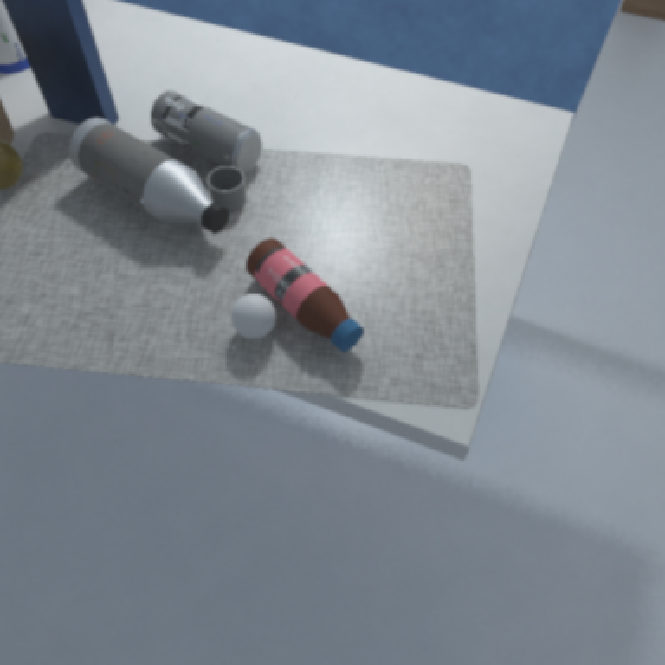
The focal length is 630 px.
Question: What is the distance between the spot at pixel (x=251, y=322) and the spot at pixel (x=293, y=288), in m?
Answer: 0.052

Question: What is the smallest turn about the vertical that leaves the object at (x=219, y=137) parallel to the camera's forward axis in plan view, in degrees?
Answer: 57

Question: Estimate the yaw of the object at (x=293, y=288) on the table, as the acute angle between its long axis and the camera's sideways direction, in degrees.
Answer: 49

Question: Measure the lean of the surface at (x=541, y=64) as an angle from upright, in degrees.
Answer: 0

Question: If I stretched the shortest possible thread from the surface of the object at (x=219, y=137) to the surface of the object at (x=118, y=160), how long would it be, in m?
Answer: 0.041

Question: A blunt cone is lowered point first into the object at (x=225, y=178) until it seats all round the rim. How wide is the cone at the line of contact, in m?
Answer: 0.038

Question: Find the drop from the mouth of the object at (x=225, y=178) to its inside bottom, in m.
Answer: 0.029

